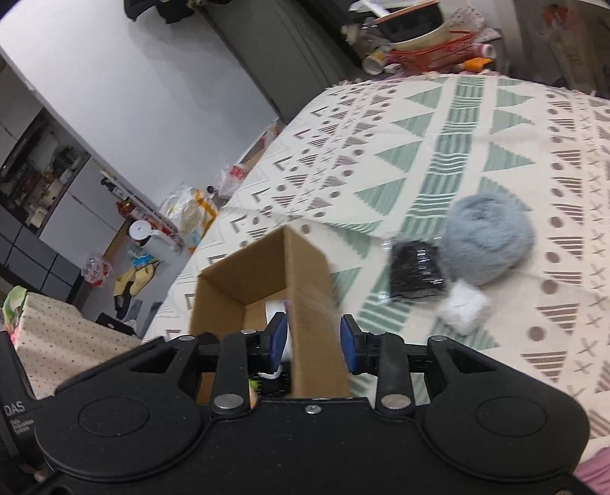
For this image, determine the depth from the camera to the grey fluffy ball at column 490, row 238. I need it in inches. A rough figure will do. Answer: 8in
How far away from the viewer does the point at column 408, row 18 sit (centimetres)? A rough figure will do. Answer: 41cm
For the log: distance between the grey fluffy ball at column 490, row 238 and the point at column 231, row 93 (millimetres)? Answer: 1595mm
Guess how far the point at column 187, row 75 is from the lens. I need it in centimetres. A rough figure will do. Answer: 116cm
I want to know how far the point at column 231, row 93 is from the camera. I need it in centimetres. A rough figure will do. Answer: 139cm
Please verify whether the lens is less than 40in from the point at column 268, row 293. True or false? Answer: true
